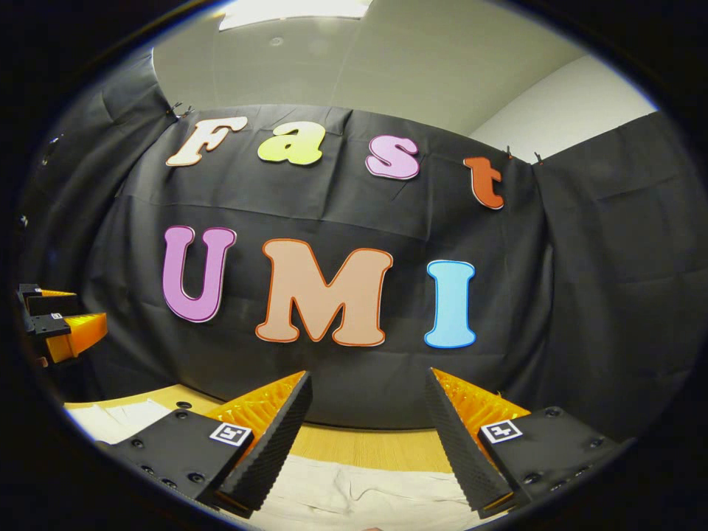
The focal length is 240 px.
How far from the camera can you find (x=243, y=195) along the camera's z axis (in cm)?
61.0

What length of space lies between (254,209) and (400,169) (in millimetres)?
461

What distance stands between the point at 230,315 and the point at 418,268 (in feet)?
1.768

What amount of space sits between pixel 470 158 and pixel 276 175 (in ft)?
2.381

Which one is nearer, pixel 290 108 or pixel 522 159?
pixel 290 108

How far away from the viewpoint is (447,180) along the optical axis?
71.4 centimetres

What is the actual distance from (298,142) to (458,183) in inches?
22.18

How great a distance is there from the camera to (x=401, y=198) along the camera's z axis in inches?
26.30

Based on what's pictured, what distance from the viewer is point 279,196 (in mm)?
620

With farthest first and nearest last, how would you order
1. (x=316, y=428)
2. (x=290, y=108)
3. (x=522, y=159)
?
(x=522, y=159) → (x=290, y=108) → (x=316, y=428)

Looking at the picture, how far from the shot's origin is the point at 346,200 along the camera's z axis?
637 millimetres

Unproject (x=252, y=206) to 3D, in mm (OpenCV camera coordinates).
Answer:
(-288, -190, 606)

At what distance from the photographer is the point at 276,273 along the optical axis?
58.1 cm

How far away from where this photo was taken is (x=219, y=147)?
631mm

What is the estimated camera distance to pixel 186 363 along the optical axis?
50.5cm

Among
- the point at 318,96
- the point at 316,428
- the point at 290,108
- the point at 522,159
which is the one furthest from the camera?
the point at 318,96

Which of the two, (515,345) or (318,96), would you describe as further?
(318,96)

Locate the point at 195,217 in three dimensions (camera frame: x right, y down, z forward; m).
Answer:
(-0.474, -0.163, 0.578)

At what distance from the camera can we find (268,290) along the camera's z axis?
57.7 centimetres

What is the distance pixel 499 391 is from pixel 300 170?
3.438 ft

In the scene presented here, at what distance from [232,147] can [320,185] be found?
385mm

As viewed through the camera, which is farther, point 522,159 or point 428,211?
point 522,159

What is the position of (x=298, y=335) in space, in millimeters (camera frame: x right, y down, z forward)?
(-146, 205, 573)
